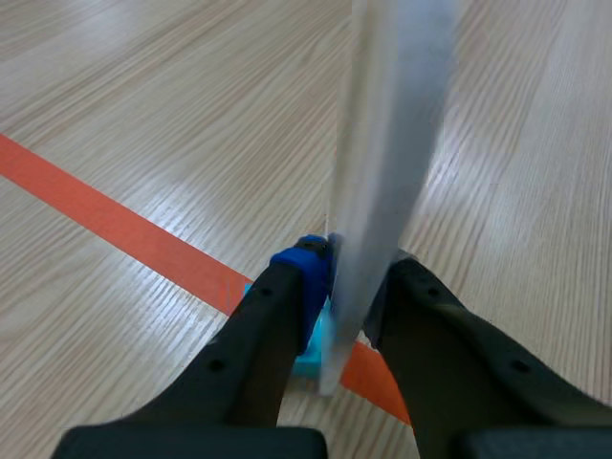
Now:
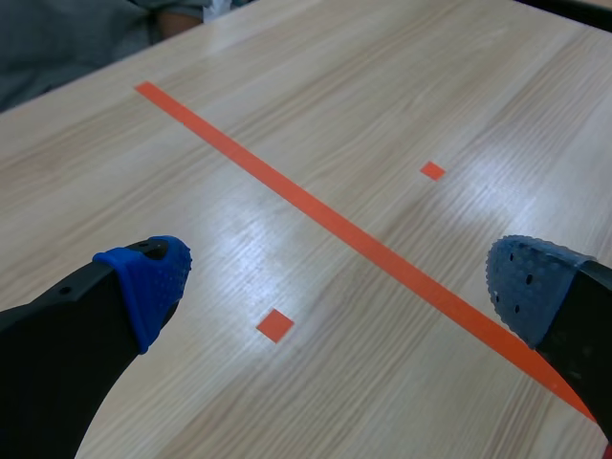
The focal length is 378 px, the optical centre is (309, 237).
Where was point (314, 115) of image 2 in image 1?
[158, 81]
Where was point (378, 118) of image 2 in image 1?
[263, 77]
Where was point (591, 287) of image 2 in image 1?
on the gripper
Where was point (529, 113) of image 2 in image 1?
[475, 55]
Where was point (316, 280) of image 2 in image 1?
hidden
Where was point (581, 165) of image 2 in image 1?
[559, 120]
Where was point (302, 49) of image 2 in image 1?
out of view
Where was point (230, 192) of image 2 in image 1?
out of view
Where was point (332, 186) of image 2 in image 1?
[189, 199]
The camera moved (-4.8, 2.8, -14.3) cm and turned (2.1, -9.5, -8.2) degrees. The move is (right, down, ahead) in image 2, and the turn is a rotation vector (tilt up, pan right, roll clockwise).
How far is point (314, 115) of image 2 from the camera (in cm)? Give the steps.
Match in image 1: (158, 81)
Lens distortion: small
With the camera's turn undone = (158, 81) rotated by (-2.1, 9.5, 8.2) degrees = (249, 89)
Shift in x = 249 - 314 = -65 px
Pixels from centre = 249 - 309 = -60 px
Depth = (focal length * move right - pixels from centre * move ahead) / shift = (378 * (-4.8) - (-60) * (-14.3)) / (-65) = (-1814.4 - 858) / (-65) = -2672.4 / (-65) = 41.1 cm
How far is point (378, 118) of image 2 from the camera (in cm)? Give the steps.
Match in image 1: (263, 77)
Lens distortion: small
With the camera's turn undone = (263, 77) rotated by (-2.1, 9.5, 8.2) degrees = (348, 93)
Shift in x = 348 - 378 = -30 px
Pixels from centre = 348 - 309 = 39 px
Depth = (focal length * move right - pixels from centre * move ahead) / shift = (378 * (-4.8) - 39 * (-14.3)) / (-30) = (-1814.4 - (-557.7)) / (-30) = -1256.7 / (-30) = 41.9 cm
